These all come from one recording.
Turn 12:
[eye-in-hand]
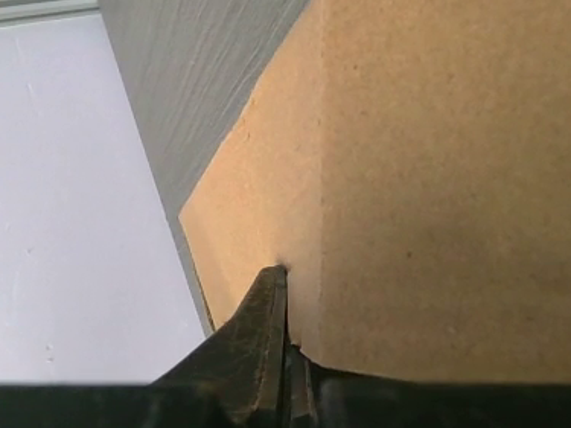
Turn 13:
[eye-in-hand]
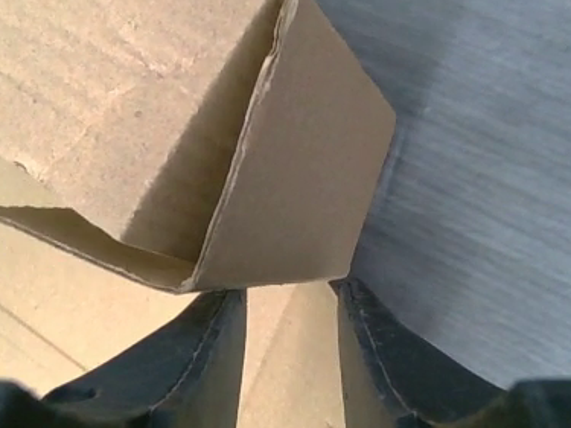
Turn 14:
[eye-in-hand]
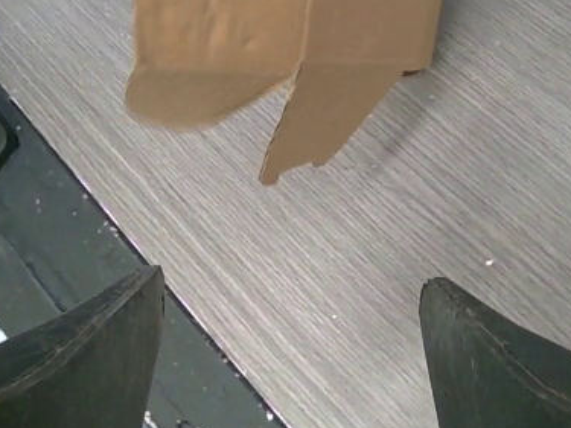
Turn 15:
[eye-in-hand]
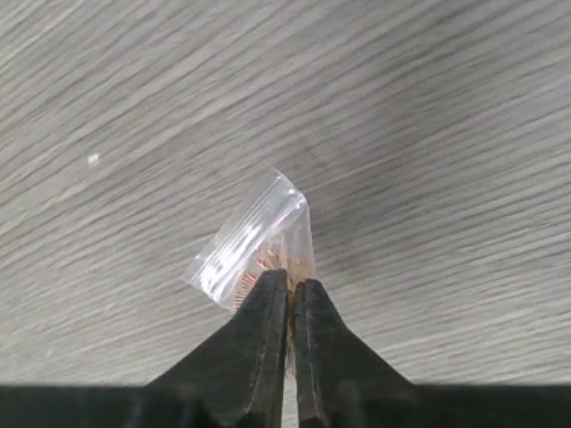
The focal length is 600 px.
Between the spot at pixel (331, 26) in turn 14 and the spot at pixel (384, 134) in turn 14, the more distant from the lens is the spot at pixel (384, 134) in turn 14.
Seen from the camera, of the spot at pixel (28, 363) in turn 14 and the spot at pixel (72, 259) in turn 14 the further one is the spot at pixel (72, 259) in turn 14.
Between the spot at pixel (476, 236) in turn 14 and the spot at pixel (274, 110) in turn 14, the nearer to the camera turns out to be the spot at pixel (476, 236) in turn 14.
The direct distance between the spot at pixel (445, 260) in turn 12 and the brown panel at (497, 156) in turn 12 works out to 1.5 cm.
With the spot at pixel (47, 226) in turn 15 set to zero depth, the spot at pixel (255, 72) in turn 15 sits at -5.2 cm.
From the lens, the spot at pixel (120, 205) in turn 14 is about 34.8 cm away.
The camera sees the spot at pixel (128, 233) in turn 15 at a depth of 19.8 cm.
